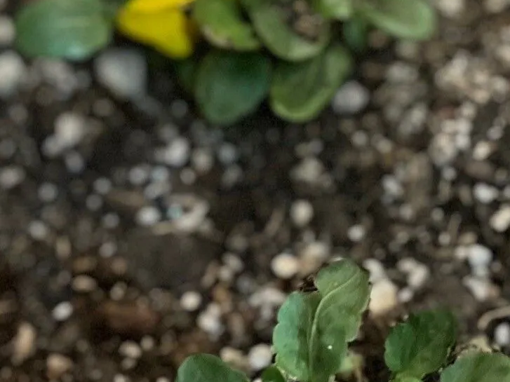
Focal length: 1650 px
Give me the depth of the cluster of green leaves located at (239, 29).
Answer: 51.5 centimetres
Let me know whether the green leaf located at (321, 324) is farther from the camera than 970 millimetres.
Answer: no
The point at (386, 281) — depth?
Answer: 48.7 centimetres
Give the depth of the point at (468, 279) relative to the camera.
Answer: 48.7 centimetres
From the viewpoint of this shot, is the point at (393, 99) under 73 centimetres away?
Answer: yes
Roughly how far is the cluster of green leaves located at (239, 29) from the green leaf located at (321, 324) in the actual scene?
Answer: 12.1 centimetres
